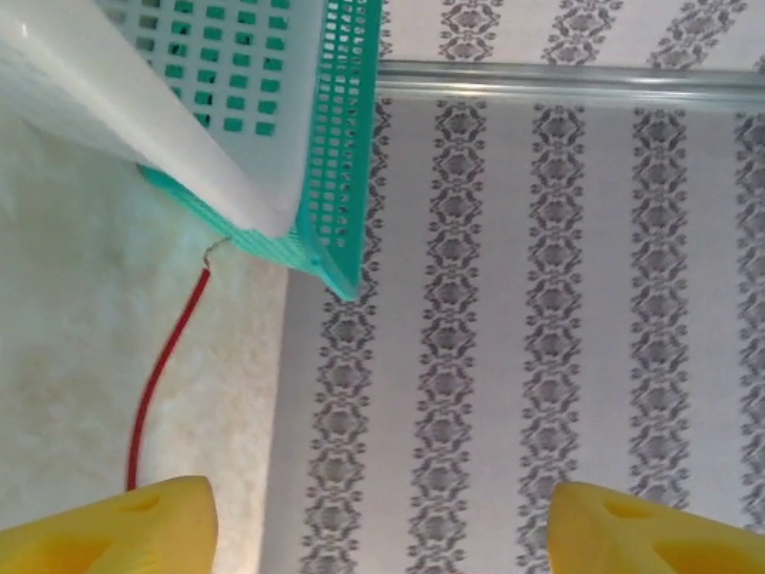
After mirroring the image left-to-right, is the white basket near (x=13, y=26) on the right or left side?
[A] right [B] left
[A] right

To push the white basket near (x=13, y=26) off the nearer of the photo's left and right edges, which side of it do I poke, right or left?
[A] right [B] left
[A] right

